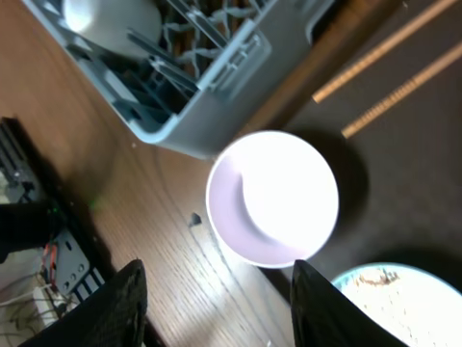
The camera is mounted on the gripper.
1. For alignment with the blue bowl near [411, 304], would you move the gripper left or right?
Right.
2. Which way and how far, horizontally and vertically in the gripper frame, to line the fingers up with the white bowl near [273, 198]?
5.9 cm to the right / 8.6 cm down.
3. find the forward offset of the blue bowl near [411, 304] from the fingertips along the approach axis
11.8 cm.
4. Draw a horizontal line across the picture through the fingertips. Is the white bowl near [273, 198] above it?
Yes.
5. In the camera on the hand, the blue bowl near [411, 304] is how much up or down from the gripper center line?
13.5 cm down.
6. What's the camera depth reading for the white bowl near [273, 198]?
32.2 cm.
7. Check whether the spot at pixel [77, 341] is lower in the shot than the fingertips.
Yes.
